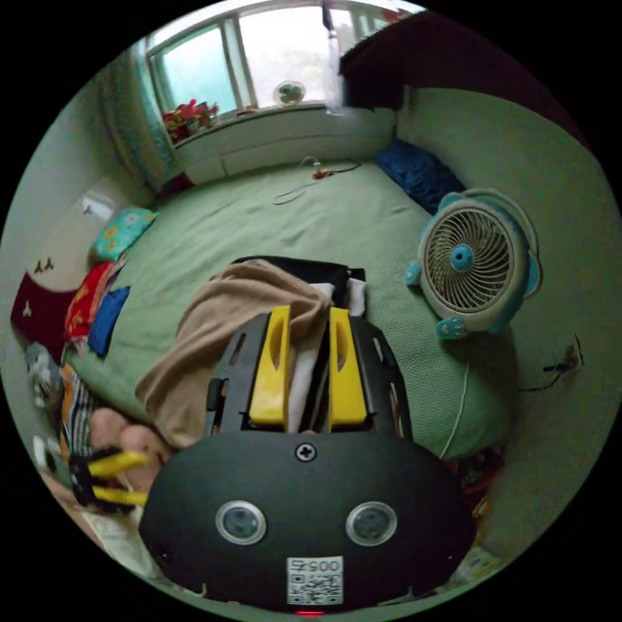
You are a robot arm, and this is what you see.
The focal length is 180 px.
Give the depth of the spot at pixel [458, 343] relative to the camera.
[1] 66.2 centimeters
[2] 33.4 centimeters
2
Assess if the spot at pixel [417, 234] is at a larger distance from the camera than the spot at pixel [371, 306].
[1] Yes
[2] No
1
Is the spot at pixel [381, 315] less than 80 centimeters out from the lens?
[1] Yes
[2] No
1
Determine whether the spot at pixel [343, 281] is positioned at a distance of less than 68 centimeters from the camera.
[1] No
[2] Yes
2
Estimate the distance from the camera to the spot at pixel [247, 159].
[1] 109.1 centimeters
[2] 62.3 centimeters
1
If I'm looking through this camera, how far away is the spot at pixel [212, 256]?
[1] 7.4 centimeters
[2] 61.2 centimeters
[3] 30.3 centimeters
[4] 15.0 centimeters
2
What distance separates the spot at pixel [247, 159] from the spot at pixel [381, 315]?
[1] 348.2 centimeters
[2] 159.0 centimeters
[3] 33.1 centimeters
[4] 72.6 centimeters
2
